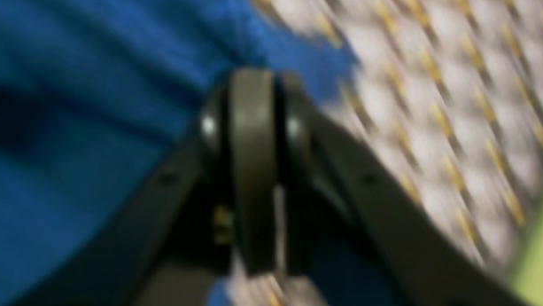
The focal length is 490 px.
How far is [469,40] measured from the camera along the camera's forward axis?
24.0 cm

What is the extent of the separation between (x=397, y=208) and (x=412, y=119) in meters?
0.16

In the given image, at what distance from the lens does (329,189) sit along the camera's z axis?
0.09 m

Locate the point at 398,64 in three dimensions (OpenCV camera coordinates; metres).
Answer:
(0.059, -0.041, 0.225)

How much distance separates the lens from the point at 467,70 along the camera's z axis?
0.786ft

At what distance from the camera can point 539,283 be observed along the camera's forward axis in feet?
0.80

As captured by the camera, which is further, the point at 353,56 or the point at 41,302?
the point at 353,56

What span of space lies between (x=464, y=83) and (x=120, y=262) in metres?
0.21

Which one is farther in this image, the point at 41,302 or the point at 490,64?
the point at 490,64

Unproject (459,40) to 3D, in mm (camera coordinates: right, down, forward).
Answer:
(93, -56, 237)

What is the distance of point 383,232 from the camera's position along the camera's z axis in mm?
71

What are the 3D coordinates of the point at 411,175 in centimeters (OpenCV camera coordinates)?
(6.6, 1.0, 22.9)

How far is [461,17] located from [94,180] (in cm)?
18.6

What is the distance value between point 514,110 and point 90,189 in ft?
0.68

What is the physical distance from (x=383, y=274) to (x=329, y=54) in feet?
0.52

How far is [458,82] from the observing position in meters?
0.24

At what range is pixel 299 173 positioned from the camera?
0.304ft

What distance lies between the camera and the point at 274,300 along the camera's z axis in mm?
209

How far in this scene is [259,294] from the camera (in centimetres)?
20.7

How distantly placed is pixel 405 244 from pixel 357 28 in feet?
0.54
